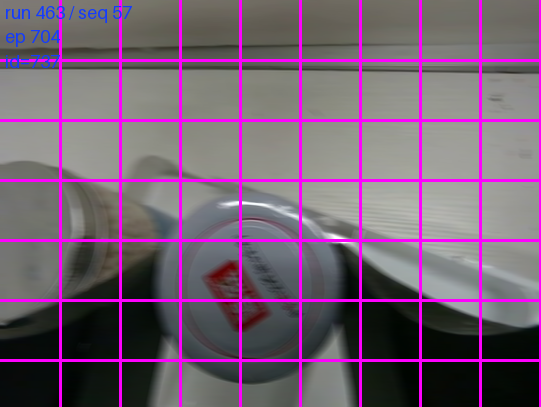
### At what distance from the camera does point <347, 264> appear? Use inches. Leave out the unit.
4.7

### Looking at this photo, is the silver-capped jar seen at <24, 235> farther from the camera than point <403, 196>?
nope

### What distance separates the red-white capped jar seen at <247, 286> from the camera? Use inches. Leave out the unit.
4.6

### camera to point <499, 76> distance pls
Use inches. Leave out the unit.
10.6

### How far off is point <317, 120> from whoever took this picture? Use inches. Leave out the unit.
11.1

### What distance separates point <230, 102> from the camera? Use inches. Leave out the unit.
11.7

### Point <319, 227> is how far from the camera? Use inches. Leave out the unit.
4.8

